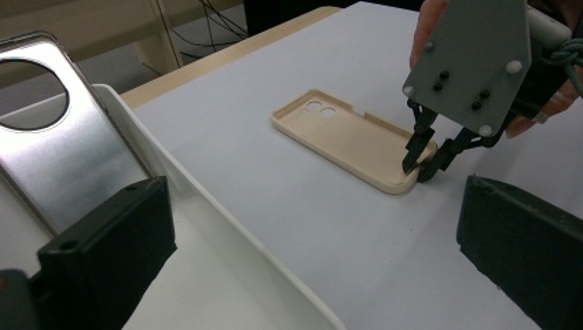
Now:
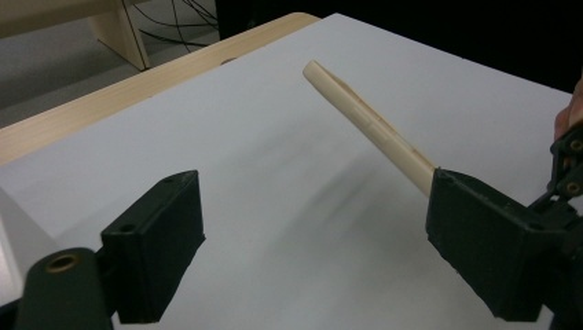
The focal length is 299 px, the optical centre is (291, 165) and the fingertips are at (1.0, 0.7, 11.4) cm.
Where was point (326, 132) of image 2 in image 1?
[358, 87]
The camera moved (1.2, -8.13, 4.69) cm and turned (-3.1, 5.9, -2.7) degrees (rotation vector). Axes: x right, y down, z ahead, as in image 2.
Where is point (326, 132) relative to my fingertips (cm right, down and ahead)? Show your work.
Same point in image 1: (358, 87)
Lens distortion: small
With the camera's turn undone = (358, 87) rotated by (3.1, -5.9, 2.7) degrees = (331, 74)
Shift in y = 74 − 132 = -58 px
Pixels from centre = 74 − 165 = -91 px
Depth = (focal length × move down − pixels from centre × move ahead) ÷ shift = (299 × (-8.13) − (-91) × 4.69) ÷ (-58) = (-2430.87 − (-426.79)) ÷ (-58) = -2004.08 ÷ (-58) = 34.6 cm
Right of the camera = (x − centre x) × depth ÷ focal length = (326 − 291) × 34.6 ÷ 299 = 4.1 cm
Down from the camera = (y − centre y) × depth ÷ focal length = (132 − 165) × 34.6 ÷ 299 = -3.8 cm
From the fingertips = (right, down, depth) − fingertips = (4.1, -3.8, 34.6) − (1.0, 0.7, 11.4) = (3.1, -4.5, 23.2) cm
Would closing now pinch that exact spot? no
